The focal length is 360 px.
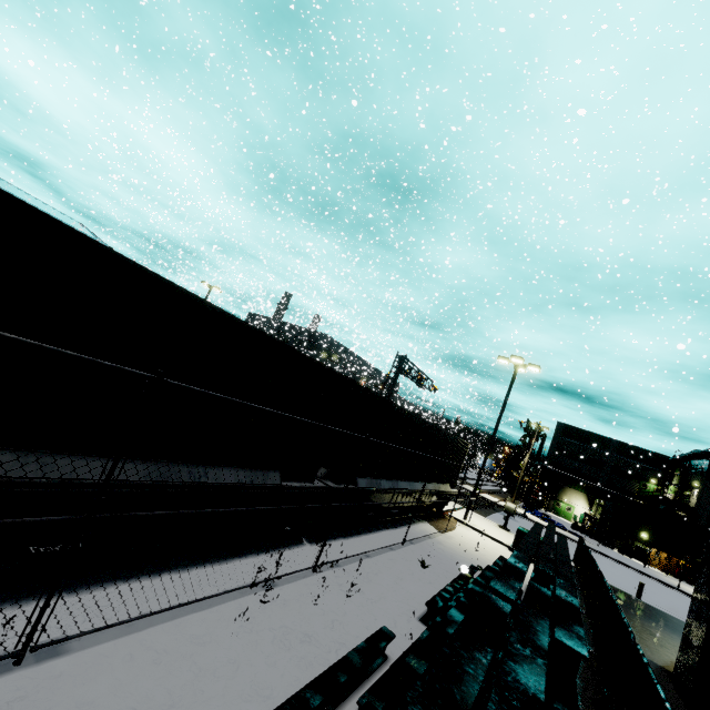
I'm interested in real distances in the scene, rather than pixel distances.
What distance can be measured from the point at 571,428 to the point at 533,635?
69.5 m

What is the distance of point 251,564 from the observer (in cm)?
680

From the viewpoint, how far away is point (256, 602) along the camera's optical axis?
5977 mm

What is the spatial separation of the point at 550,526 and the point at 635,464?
58890 mm

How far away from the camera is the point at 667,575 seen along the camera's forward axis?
35875mm

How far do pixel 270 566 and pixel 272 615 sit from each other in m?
1.27

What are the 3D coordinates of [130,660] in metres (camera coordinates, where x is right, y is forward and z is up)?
(-2.58, 4.07, -3.50)

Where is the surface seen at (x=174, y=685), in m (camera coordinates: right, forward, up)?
(-2.03, 4.00, -3.72)

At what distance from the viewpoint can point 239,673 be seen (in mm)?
4480

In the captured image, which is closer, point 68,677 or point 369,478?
point 68,677

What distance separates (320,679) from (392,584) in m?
4.85

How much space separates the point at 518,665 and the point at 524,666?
0.17ft

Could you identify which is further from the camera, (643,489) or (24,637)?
(643,489)

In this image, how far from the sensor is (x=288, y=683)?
15.3 ft

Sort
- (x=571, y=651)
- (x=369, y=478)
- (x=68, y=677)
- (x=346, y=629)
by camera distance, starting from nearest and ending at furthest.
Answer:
(x=571, y=651), (x=68, y=677), (x=346, y=629), (x=369, y=478)

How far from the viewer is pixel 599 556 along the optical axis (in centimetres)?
3111

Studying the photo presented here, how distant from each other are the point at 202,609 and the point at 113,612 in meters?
1.27

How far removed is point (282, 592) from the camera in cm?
655

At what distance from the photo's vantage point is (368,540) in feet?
35.3

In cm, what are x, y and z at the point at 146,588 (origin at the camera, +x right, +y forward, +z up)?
(-296, 505, -333)

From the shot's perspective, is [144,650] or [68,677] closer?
[68,677]

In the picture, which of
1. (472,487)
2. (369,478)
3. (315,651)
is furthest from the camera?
(472,487)

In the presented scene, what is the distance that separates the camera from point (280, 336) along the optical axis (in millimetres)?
78250
